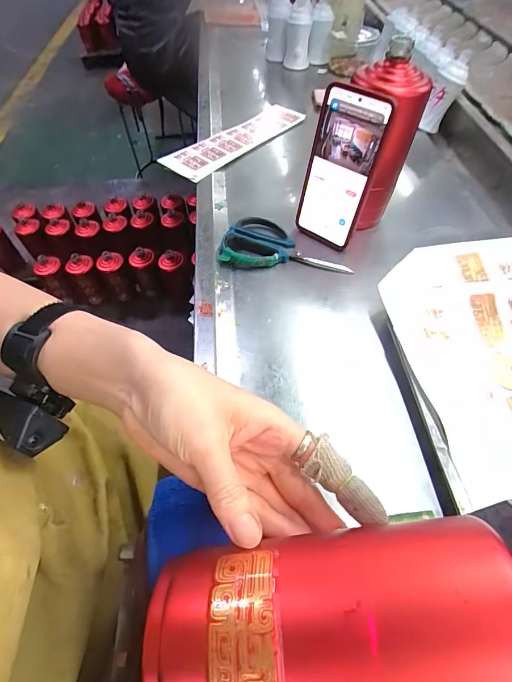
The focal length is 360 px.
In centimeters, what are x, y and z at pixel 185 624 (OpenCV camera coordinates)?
(-3.4, 13.7, 17.5)

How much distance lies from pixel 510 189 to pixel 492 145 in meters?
0.114

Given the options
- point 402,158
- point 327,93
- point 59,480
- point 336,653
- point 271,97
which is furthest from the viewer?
point 271,97

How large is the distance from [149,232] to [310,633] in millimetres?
1173

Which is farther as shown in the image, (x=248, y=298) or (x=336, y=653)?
(x=248, y=298)

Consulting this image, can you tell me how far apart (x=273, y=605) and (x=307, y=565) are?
28mm

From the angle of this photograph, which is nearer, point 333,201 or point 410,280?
point 410,280

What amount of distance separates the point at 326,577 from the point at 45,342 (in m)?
0.227

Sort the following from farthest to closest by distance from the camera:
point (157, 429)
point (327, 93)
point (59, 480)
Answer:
point (327, 93) > point (59, 480) > point (157, 429)

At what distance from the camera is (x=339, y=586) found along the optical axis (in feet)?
0.553

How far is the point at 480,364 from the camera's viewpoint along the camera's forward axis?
14.42 inches

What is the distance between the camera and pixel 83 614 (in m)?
0.270

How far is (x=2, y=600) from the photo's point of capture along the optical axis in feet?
0.521

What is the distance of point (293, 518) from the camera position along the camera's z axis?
22.6 cm

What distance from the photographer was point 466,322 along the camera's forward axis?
0.387 m

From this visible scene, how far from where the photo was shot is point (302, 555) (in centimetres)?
18.2

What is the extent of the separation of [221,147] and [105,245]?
69.4 centimetres

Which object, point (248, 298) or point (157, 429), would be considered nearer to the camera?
point (157, 429)

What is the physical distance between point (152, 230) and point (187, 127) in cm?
62.7

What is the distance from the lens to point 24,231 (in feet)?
3.967

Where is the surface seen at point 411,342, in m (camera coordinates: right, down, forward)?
(0.159, 0.002, 0.371)

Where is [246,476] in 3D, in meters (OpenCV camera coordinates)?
(-0.006, 0.086, 0.230)

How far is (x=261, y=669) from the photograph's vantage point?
145mm
